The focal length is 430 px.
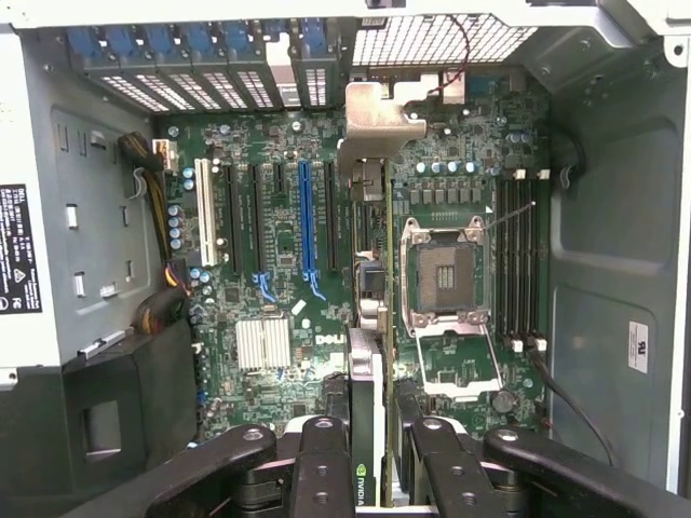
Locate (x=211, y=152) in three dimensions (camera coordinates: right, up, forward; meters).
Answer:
(-0.108, 0.091, 0.344)

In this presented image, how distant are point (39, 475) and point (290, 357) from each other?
7.31 inches

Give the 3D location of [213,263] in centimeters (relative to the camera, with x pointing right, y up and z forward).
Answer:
(-10.6, 0.0, 34.2)

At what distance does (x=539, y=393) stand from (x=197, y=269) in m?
0.32

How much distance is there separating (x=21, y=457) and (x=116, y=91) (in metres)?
0.22

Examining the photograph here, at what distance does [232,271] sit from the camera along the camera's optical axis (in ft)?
1.16

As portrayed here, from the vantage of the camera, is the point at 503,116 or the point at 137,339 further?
the point at 503,116

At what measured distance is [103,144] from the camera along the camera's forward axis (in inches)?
10.52

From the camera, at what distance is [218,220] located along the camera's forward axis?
34.9 cm

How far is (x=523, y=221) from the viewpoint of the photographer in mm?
358

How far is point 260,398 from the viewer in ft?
1.20

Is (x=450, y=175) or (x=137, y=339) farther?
(x=450, y=175)

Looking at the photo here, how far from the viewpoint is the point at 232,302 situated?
35.7 centimetres

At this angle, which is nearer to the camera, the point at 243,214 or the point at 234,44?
the point at 234,44

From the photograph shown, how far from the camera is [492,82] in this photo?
1.118ft

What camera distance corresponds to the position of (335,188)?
34.9cm

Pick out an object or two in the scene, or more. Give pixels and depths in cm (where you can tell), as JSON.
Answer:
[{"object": "gpu", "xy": [370, 356]}, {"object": "open CPU socket", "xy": [448, 281], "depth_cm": 36.0}]

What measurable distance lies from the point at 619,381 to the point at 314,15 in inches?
11.39
